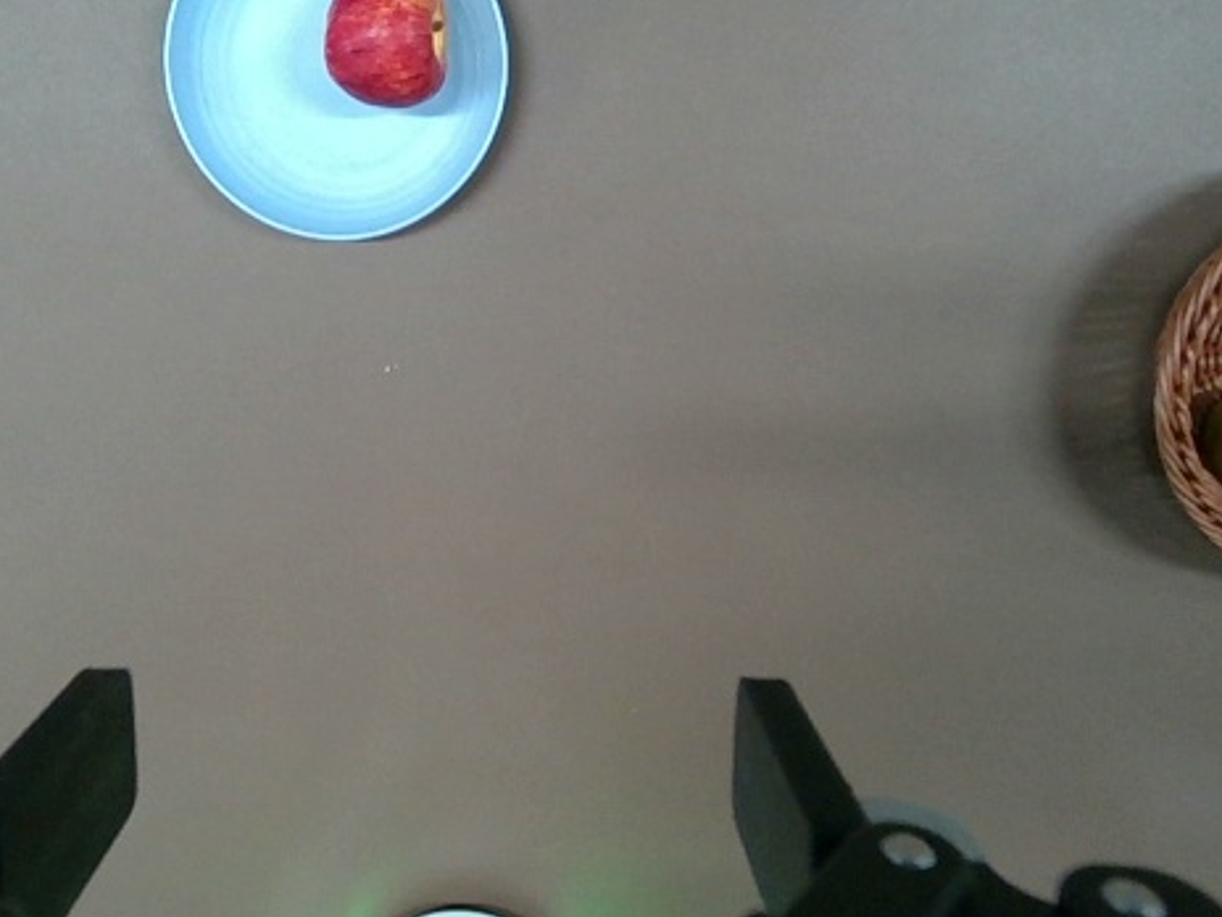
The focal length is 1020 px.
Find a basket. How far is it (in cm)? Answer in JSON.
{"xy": [1196, 475], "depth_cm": 56.4}
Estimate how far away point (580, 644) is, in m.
0.667
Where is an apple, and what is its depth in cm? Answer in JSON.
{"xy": [385, 40], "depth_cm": 53.0}
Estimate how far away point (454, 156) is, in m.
0.598
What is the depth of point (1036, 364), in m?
0.615
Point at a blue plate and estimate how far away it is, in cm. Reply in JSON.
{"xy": [267, 130], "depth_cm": 60.9}
